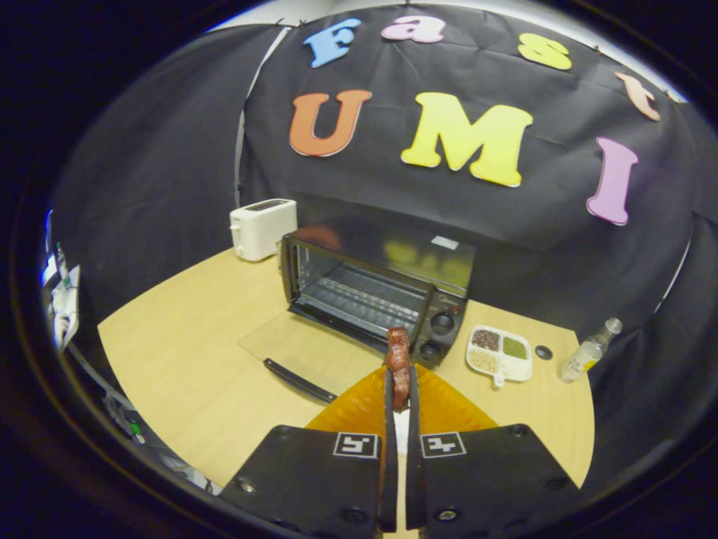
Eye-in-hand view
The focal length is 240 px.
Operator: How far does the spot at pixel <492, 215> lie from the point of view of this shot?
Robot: 0.563m
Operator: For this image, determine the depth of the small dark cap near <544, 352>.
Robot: 0.392m
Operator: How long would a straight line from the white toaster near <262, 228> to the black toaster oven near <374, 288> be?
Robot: 0.373m
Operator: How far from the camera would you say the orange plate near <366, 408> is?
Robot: 0.092m
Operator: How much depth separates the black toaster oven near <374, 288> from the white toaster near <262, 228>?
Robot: 0.092m
